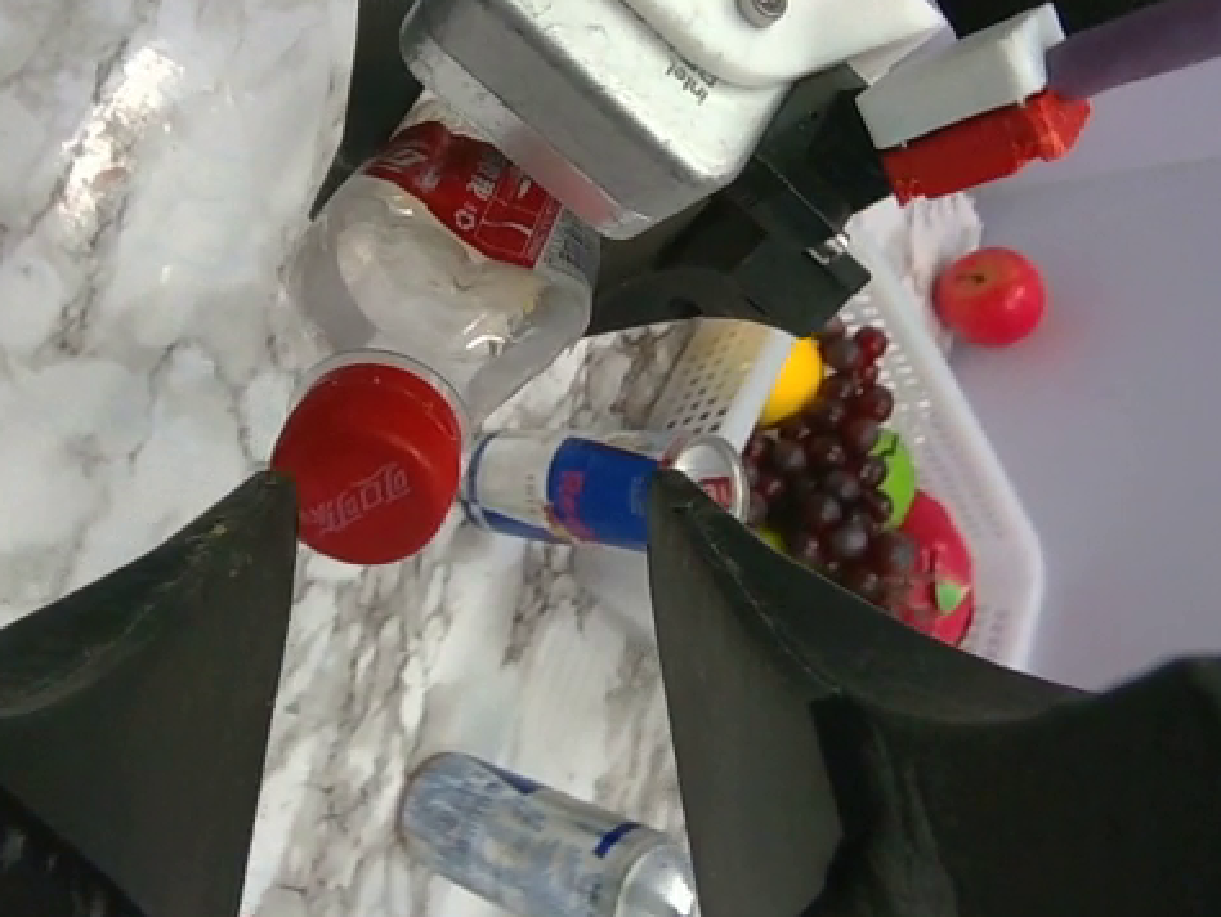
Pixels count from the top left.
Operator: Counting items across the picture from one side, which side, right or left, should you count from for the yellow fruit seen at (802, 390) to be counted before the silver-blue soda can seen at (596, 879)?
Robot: right
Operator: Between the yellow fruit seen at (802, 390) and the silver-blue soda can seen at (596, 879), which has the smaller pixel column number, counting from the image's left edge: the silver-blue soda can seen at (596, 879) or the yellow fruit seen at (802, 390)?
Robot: the silver-blue soda can
